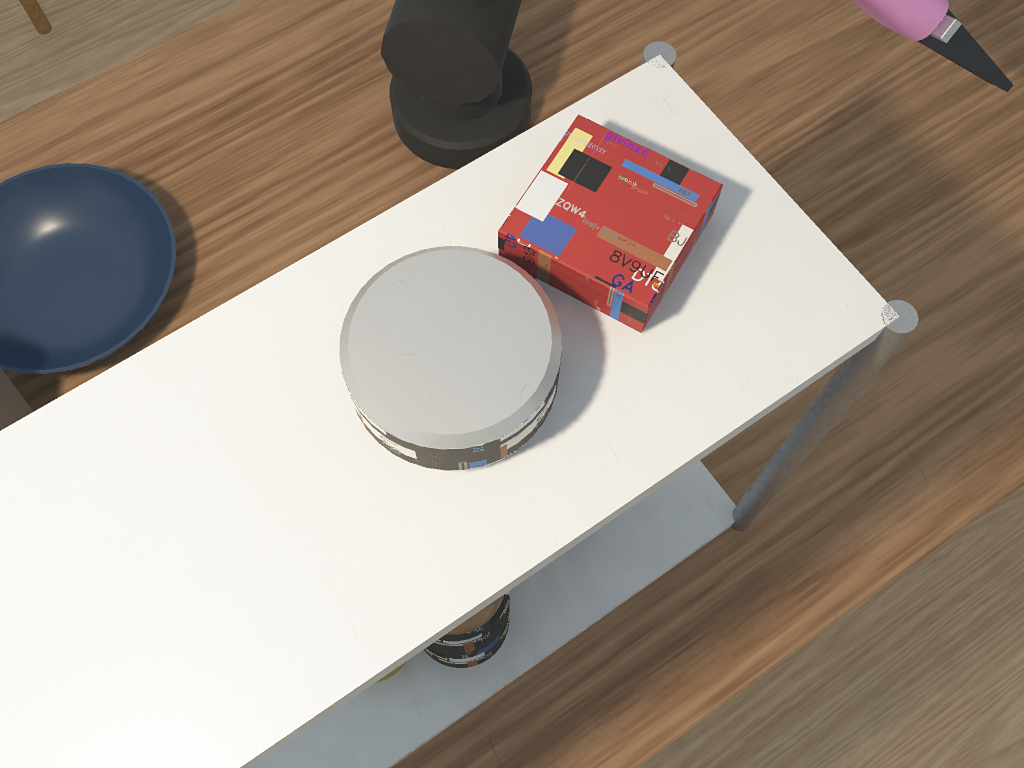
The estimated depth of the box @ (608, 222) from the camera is 43.0 centimetres.
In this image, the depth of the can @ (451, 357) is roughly 39.5 centimetres.
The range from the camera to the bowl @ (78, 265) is 81.4 centimetres.
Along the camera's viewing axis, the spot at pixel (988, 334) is 80.1 centimetres out.
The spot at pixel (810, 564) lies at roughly 73.3 centimetres from the camera.
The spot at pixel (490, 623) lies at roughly 58.4 centimetres from the camera.
